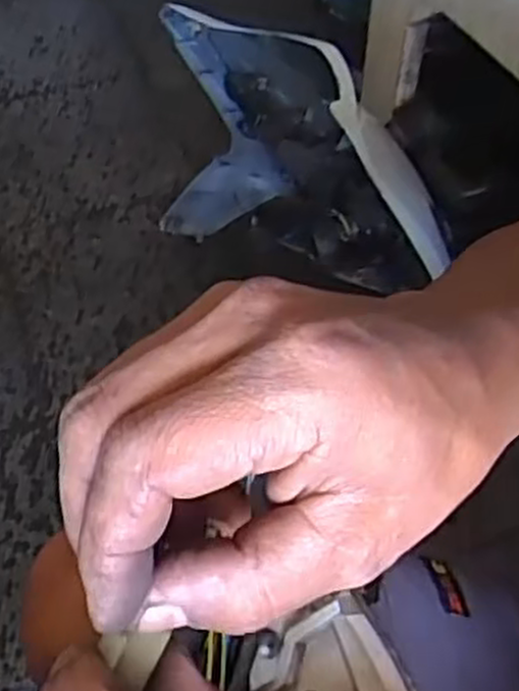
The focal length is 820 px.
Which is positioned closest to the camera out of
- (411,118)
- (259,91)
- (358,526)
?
(358,526)

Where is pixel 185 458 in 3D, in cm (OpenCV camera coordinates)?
(-1.6, 2.4, 18.0)

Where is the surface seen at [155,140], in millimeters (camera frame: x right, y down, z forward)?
(-146, -288, 1121)

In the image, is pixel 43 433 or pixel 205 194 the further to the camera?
pixel 205 194

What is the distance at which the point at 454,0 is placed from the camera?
31.21 inches

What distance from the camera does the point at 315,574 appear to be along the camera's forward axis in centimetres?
20.3

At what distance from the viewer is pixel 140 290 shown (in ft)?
3.334

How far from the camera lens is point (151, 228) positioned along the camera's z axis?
1.063 m

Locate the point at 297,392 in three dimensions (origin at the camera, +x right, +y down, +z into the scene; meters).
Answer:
(0.008, 0.010, 0.181)

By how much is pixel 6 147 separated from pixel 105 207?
0.617 ft

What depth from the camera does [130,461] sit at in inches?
7.14

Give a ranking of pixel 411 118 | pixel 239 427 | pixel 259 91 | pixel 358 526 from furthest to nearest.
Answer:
1. pixel 411 118
2. pixel 259 91
3. pixel 358 526
4. pixel 239 427

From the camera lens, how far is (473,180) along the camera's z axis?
88.6cm

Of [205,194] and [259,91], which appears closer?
[259,91]

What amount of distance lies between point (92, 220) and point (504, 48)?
0.560m

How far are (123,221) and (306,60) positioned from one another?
397mm

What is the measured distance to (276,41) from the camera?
2.441ft

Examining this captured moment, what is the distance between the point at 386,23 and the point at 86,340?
19.68 inches

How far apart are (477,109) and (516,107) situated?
0.141 ft

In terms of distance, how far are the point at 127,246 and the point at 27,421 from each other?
0.907 feet

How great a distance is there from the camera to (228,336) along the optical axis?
0.650ft

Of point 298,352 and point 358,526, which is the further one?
point 358,526

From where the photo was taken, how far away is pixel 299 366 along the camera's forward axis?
18.3 cm
